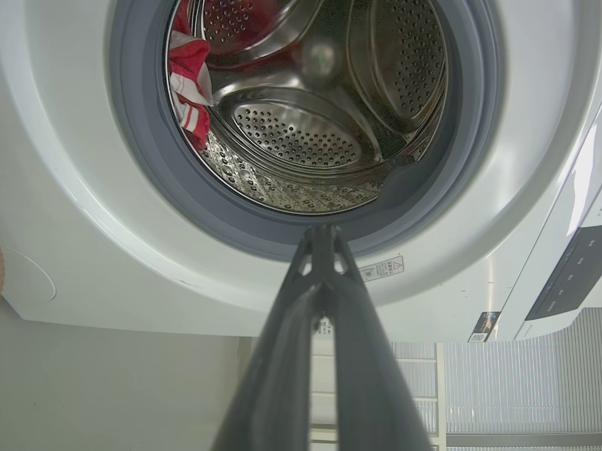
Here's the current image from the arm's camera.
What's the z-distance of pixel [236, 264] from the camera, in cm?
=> 40.4 cm
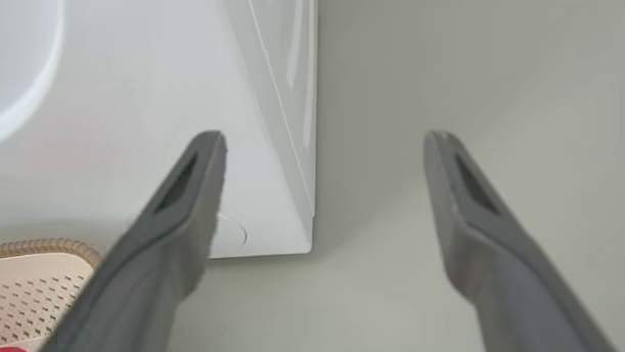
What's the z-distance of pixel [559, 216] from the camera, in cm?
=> 55.0 cm
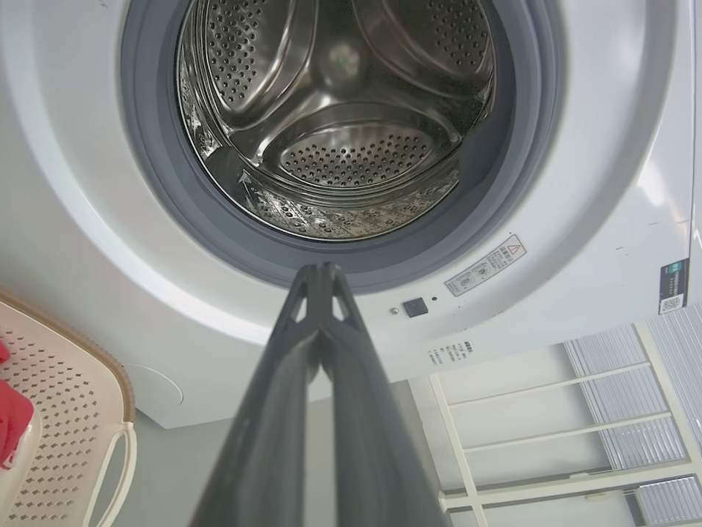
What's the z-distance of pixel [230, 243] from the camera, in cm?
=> 36.3 cm
